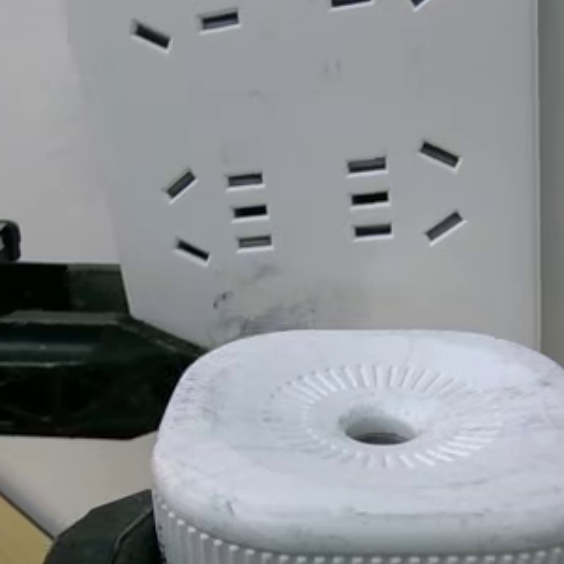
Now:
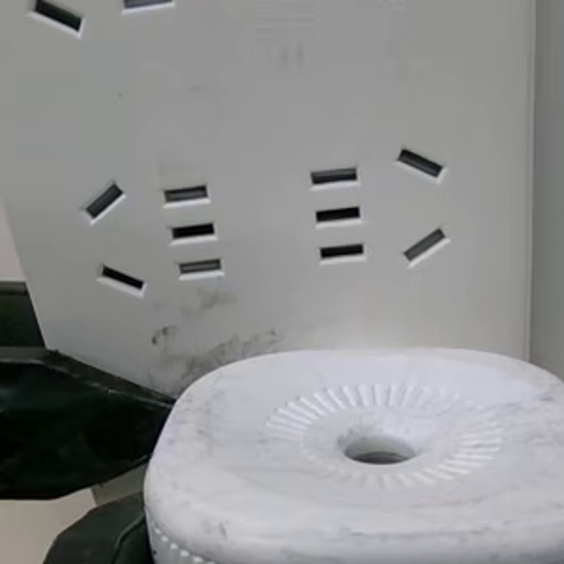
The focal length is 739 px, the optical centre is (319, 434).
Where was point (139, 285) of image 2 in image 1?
[205, 257]
